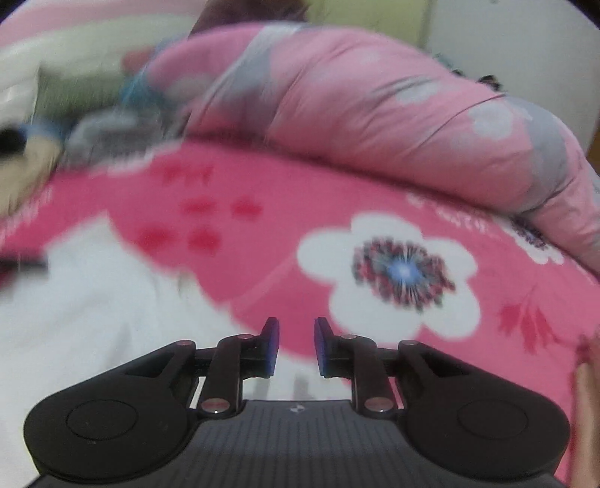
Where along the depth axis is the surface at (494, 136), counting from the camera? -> 0.362 m
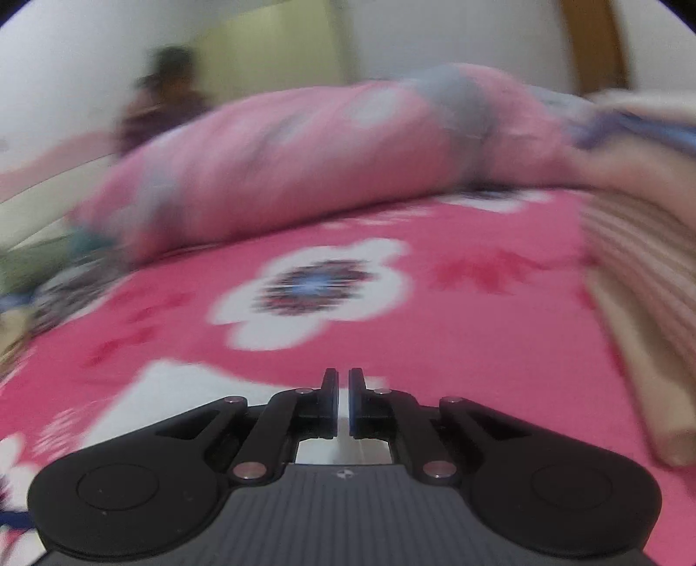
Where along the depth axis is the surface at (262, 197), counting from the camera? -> 0.527 m
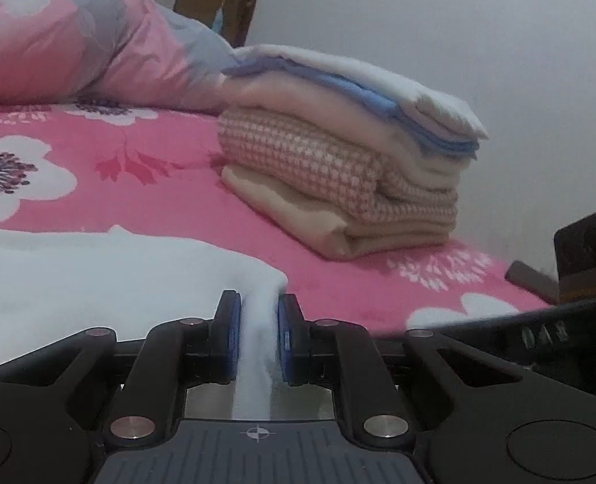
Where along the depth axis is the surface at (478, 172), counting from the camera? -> 1.245 m
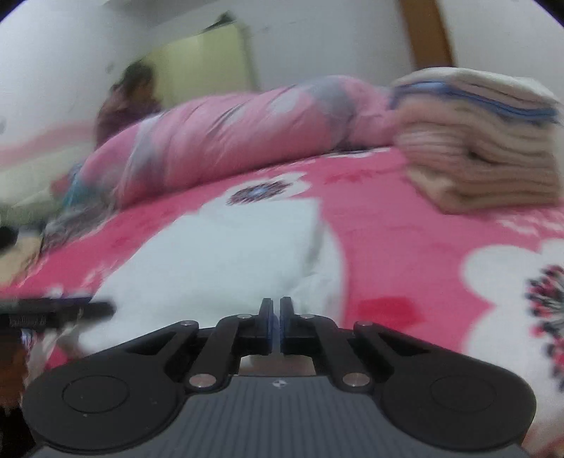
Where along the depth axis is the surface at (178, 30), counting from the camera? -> 1.941 m
